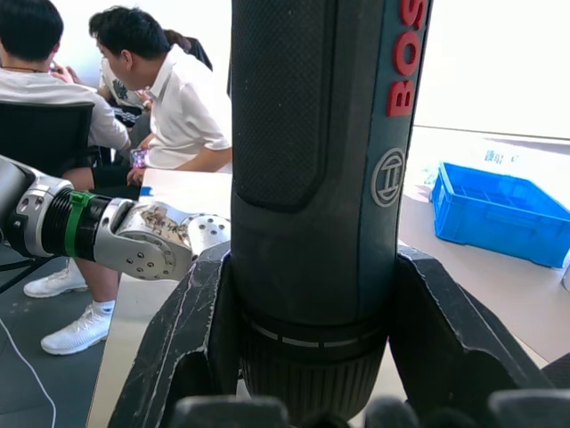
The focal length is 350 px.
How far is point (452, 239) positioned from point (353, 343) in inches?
21.93

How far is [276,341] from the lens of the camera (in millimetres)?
73

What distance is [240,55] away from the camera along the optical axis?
0.199ft

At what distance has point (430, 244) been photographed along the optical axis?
0.539 meters

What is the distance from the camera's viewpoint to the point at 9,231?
26.1cm

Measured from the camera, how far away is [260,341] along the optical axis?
2.96 inches

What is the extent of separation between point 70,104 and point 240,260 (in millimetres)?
1172

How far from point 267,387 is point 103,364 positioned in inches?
9.11

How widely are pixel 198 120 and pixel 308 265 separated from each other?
1.120m

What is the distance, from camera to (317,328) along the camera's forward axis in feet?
0.231

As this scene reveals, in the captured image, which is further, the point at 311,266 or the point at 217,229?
the point at 217,229

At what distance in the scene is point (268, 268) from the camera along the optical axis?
0.067 meters

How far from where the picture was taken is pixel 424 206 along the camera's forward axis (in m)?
0.723

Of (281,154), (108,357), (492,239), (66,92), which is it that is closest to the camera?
(281,154)

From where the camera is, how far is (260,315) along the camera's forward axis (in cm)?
7.2

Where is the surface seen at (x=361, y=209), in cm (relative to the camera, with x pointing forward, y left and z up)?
(6.2, -1.3, 0.0)

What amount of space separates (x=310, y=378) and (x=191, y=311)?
0.107 ft

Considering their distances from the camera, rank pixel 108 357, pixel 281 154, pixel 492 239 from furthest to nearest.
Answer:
pixel 492 239
pixel 108 357
pixel 281 154

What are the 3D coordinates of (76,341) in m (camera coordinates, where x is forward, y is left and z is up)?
(1.124, 0.690, -0.428)

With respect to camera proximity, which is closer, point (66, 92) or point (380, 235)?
point (380, 235)

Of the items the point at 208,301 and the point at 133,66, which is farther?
the point at 133,66

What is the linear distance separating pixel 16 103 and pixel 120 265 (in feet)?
3.088

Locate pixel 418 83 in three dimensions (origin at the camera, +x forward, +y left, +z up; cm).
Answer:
(6.3, -2.4, 2.3)
